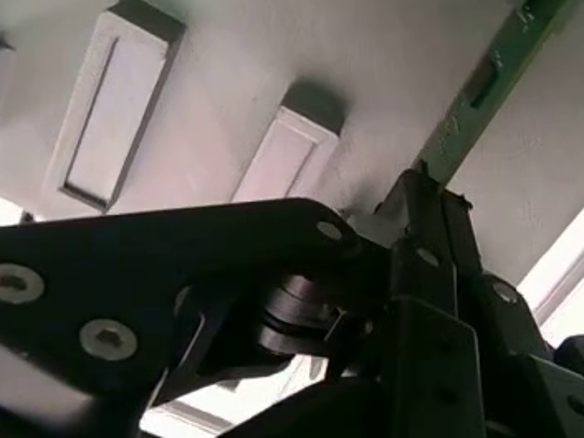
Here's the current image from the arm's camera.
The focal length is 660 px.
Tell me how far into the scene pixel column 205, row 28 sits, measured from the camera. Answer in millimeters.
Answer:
174 millimeters
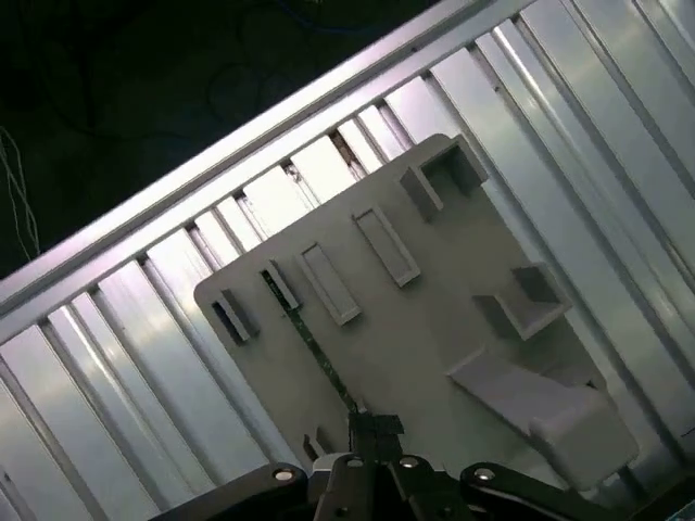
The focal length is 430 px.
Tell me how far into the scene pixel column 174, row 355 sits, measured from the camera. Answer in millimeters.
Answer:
296 millimeters
